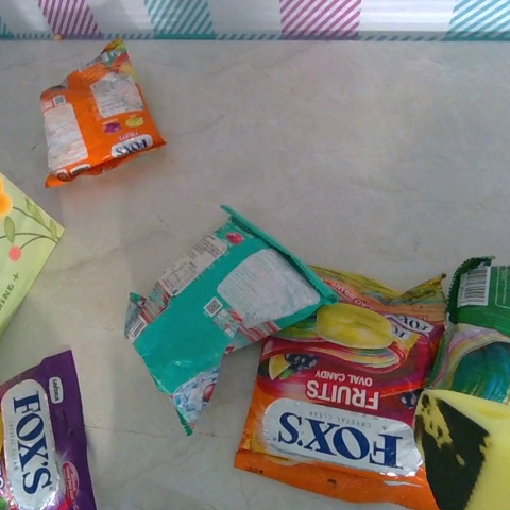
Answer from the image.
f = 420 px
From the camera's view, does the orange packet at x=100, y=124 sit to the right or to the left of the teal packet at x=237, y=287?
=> left
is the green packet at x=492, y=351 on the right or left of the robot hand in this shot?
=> right
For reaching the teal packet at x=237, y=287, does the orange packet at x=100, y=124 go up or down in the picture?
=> down
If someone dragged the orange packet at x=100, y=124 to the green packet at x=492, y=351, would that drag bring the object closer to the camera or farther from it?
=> closer
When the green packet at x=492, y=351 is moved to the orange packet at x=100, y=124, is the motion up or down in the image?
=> up
